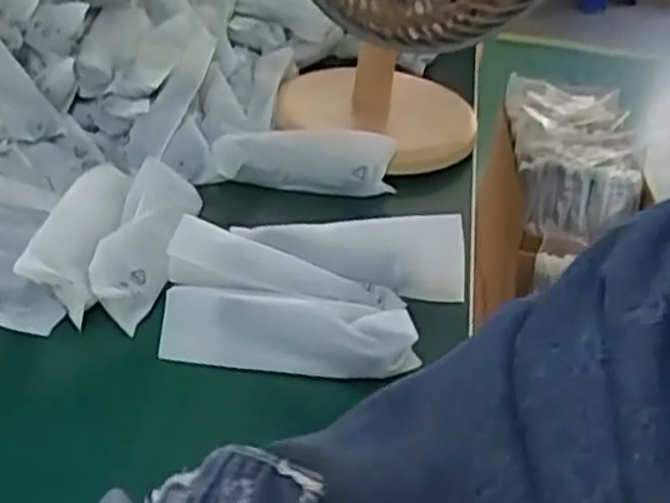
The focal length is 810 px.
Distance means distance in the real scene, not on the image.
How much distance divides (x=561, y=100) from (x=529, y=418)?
168.4 centimetres

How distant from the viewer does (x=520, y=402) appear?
8.76 inches

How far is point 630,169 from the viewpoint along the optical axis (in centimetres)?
146.1

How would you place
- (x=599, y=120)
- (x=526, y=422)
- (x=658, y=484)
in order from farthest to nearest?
1. (x=599, y=120)
2. (x=526, y=422)
3. (x=658, y=484)

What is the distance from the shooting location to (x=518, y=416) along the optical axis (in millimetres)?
219

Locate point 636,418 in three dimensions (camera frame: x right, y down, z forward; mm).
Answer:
(73, 40, 200)

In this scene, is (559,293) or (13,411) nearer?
(559,293)

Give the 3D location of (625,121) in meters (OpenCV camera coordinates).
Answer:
(0.572, -0.255, 1.629)

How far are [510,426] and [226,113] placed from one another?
526mm

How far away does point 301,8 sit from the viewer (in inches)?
33.00

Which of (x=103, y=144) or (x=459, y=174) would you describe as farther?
(x=459, y=174)

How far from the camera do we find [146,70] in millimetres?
663

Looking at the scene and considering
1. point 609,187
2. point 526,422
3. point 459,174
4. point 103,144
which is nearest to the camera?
point 526,422

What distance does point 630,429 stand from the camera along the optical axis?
0.657 feet

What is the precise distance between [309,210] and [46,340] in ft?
0.850

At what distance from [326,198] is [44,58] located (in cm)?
25.6

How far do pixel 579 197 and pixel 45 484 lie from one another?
1075 millimetres

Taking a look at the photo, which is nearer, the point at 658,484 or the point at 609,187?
the point at 658,484

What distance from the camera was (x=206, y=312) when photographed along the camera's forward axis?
1.627ft

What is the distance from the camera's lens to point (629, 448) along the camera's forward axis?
20.0 cm

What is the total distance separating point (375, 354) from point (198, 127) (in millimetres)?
297

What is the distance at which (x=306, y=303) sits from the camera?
1.635ft

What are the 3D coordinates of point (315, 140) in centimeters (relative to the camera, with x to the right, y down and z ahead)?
(-1.5, -8.7, 64.1)
